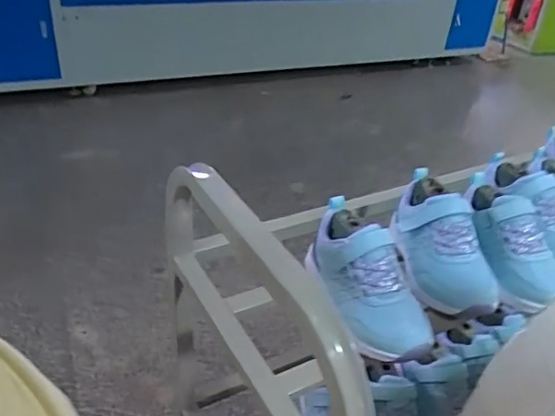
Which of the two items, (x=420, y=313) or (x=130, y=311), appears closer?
(x=420, y=313)

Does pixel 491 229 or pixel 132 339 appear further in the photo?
pixel 132 339

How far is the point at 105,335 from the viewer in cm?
182.0

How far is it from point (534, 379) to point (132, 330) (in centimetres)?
173.9

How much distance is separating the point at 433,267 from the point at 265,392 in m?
0.199

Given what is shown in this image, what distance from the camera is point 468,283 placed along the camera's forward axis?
0.475 metres

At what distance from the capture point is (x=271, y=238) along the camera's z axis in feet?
1.151

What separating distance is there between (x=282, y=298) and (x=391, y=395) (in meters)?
0.349

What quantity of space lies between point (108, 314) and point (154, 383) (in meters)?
0.344

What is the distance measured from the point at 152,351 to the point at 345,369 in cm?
159.0

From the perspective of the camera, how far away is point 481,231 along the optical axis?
52.4 cm

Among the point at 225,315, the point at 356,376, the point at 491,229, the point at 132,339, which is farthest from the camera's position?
the point at 132,339

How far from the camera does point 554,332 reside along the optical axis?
26.5 cm

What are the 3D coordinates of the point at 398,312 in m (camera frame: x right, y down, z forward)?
(0.097, 0.084, 0.429)

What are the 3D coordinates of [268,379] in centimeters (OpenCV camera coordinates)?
(-0.7, 13.4, 41.6)

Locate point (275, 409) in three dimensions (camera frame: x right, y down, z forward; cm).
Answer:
(-0.1, 14.8, 39.3)

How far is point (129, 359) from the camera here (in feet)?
5.781

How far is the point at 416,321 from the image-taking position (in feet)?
1.392

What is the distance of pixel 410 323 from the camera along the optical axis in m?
0.424

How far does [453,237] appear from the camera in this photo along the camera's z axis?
0.498m

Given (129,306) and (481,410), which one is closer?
(481,410)

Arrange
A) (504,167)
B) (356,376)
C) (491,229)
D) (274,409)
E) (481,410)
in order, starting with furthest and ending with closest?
(504,167) > (491,229) > (274,409) > (356,376) > (481,410)

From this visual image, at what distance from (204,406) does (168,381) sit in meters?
1.120
